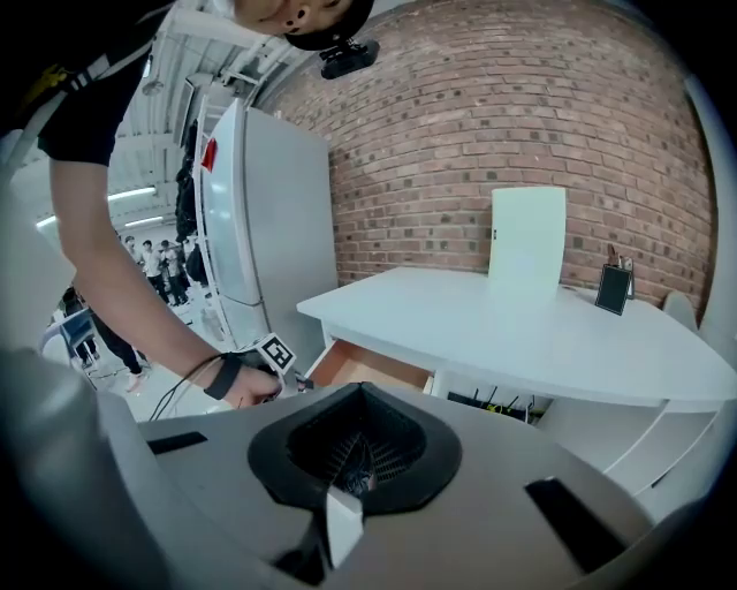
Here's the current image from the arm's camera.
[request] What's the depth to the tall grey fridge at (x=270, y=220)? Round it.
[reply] 62 centimeters from the camera.
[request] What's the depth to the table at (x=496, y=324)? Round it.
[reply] 28 centimeters from the camera.
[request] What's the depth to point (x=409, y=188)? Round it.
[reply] 71 centimeters from the camera.
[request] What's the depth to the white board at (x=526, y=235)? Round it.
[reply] 43 centimeters from the camera.
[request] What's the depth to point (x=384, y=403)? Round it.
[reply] 8 centimeters from the camera.
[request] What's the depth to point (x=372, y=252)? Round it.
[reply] 93 centimeters from the camera.
